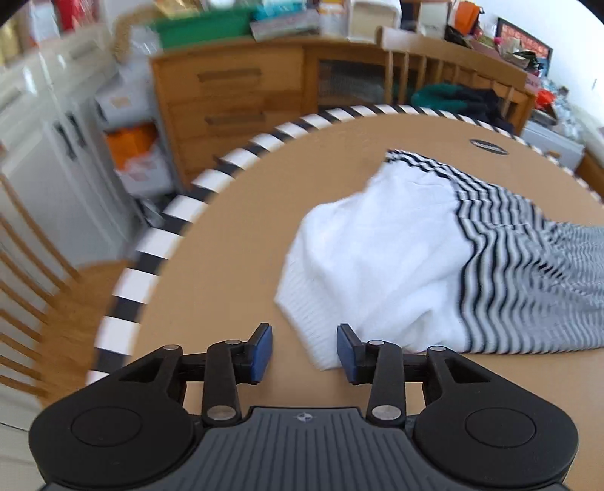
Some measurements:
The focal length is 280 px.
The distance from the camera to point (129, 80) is 26 in.
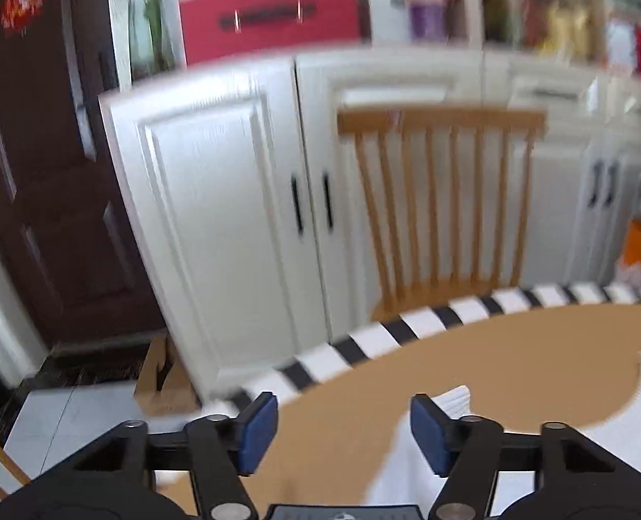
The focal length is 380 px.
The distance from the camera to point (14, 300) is 53 in.
